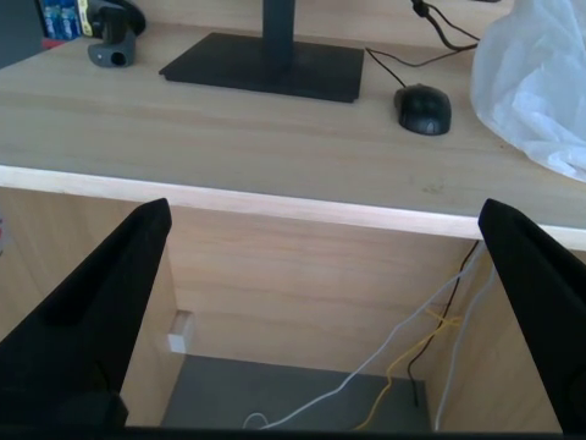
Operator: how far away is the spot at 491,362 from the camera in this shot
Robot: 0.786 m
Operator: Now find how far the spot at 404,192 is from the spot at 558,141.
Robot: 0.153 m
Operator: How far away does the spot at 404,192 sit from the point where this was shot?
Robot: 0.298 m
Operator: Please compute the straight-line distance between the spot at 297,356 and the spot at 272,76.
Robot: 0.884 m
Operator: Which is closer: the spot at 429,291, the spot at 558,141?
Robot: the spot at 558,141
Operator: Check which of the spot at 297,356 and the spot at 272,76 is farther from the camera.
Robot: the spot at 297,356
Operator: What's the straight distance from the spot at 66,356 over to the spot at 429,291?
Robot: 0.939 m
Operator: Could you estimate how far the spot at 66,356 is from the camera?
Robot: 0.072 m
